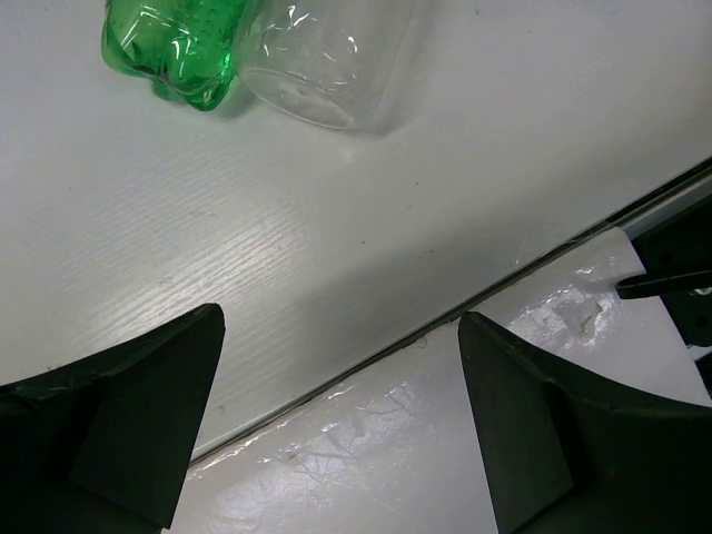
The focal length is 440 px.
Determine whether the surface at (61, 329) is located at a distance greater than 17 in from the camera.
no
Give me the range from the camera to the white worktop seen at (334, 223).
9.5 in
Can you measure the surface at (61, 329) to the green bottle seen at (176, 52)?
6.4 in
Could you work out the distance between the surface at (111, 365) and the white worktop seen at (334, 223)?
6.4 in
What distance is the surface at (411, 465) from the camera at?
9.4 in
